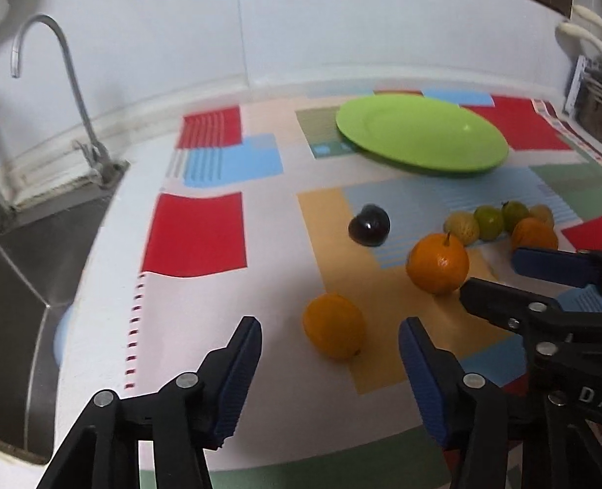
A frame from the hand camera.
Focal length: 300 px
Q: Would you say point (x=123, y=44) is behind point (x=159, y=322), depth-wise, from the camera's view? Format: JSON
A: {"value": true}
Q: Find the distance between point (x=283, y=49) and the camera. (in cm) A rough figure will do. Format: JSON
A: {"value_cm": 37}
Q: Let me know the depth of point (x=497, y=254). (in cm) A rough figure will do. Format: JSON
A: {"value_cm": 20}
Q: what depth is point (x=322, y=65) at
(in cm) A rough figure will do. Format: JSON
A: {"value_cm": 40}
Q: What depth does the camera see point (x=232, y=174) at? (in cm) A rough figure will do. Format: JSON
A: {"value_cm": 30}
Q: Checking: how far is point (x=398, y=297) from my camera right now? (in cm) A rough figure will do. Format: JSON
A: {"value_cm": 19}
